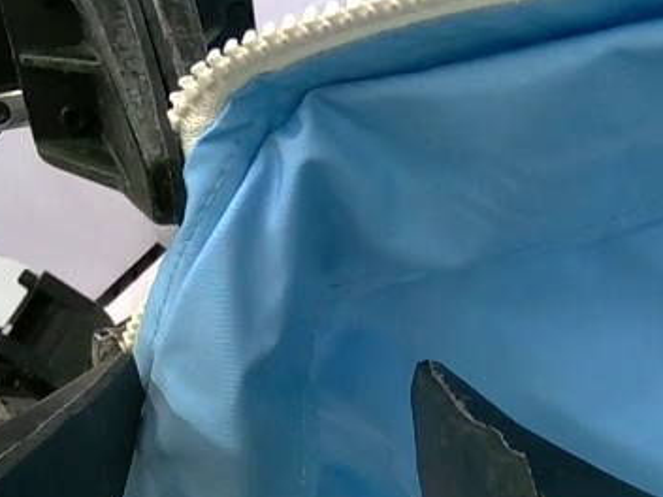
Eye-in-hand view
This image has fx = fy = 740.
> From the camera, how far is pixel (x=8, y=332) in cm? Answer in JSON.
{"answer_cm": 44.7}
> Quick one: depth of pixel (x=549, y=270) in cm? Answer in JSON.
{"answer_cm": 15.5}
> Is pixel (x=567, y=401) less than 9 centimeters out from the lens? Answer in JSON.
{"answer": false}
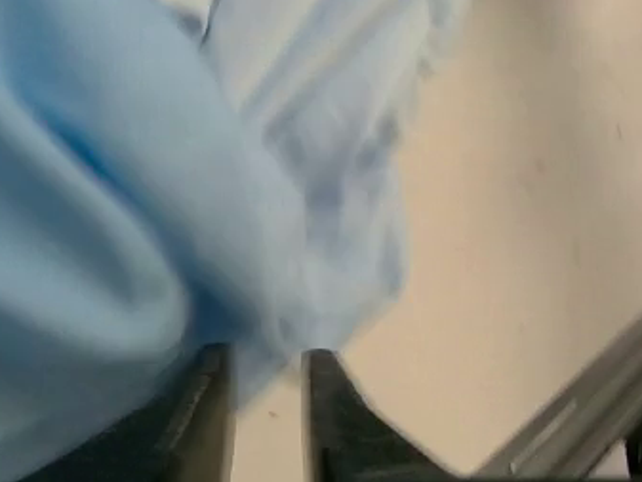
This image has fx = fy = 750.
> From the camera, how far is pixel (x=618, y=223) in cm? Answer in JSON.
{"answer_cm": 41.9}
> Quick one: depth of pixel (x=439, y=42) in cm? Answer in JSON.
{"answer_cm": 29.9}
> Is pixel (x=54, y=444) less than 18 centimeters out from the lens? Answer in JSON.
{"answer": true}
